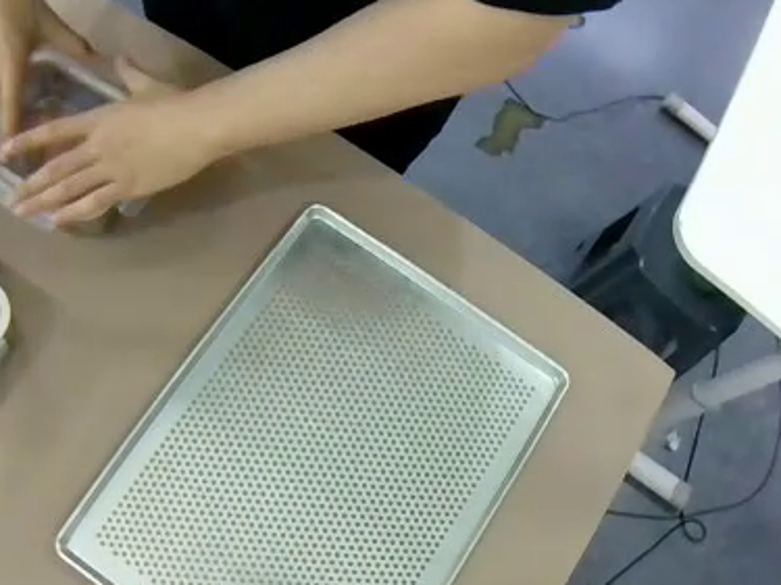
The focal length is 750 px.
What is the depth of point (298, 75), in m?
0.54
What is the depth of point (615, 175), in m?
1.86
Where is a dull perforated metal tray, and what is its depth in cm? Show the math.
Pixel: (311, 481)
Edges: (178, 374), (461, 566)
Size in the image = √((461 - 178)² + (566 - 374)²) = 342 px
True size ≈ 30.7 cm
Depth = focal length · true size / size in the image = 750 · 30.7 / 342 = 67.3 cm
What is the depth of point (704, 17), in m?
2.07
